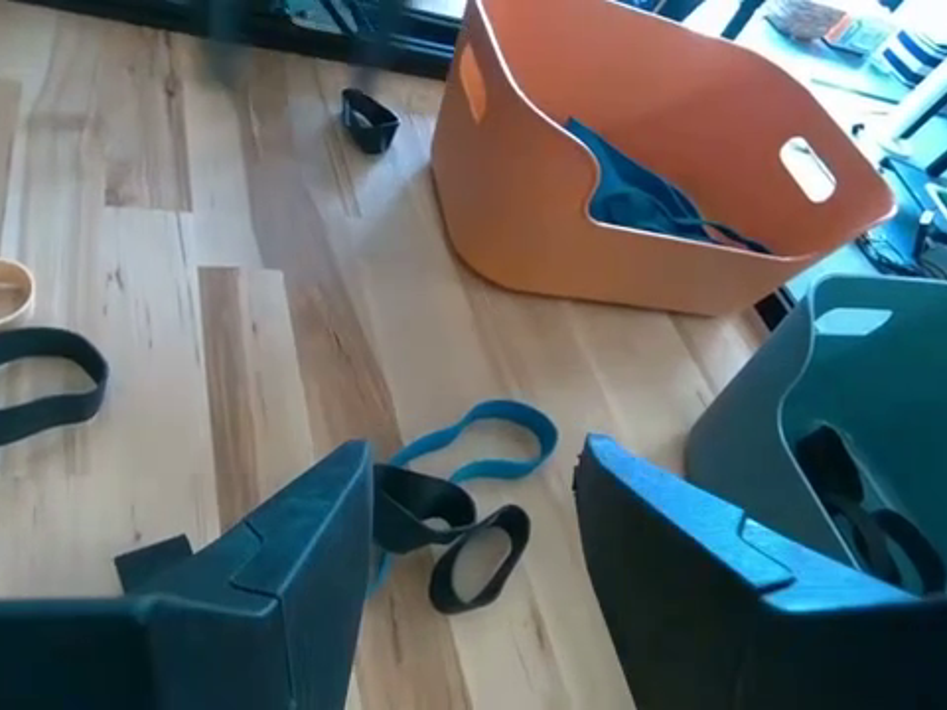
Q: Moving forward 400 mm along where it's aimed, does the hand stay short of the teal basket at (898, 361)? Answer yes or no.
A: No.
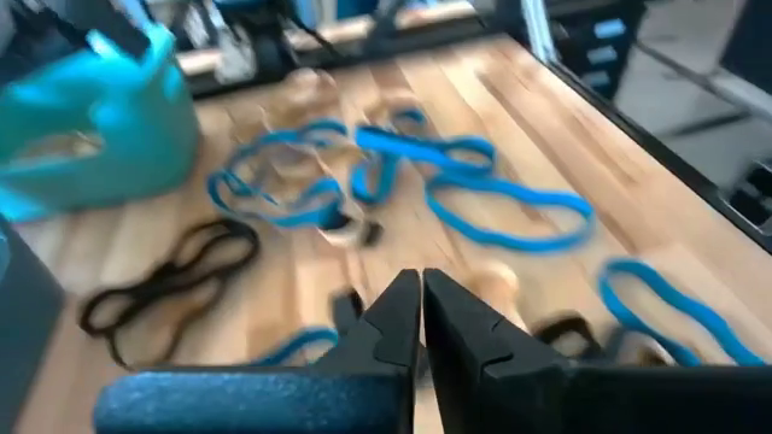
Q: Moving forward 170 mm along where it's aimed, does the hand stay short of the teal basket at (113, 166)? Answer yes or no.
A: Yes.
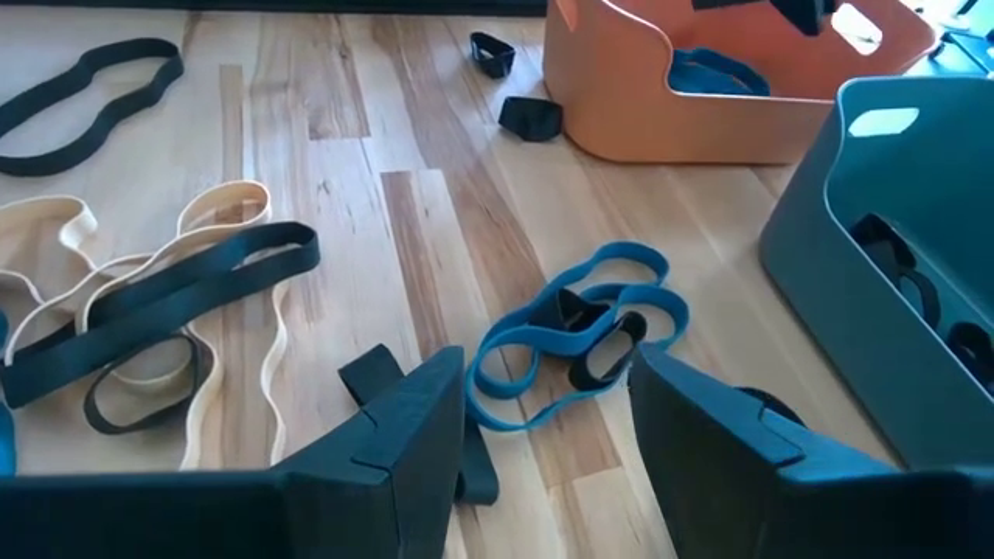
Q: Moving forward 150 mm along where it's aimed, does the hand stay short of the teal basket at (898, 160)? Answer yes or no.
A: Yes.
